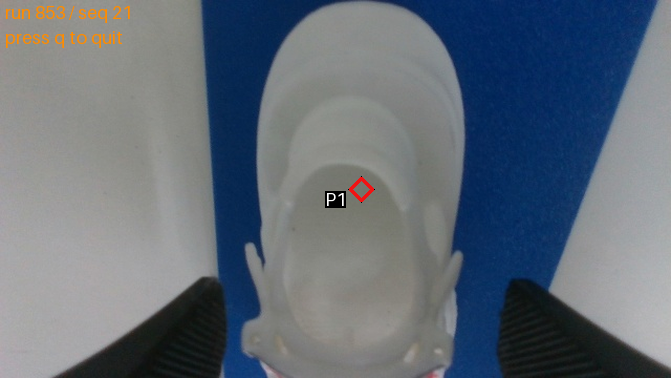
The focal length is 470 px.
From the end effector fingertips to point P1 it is 0.037 m.
